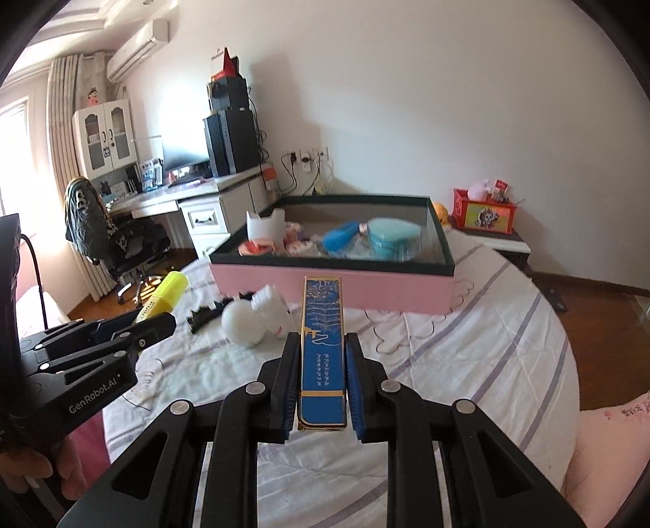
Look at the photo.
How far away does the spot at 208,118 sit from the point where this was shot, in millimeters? 1033 millimeters.
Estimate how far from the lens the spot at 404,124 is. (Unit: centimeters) 110.6 centimeters.
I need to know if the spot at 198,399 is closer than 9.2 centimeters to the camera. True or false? False.
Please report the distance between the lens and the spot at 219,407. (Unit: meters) 0.068 meters.
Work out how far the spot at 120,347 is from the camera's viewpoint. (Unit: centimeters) 10.3 centimeters.
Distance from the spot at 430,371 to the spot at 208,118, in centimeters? 143.2 centimeters.
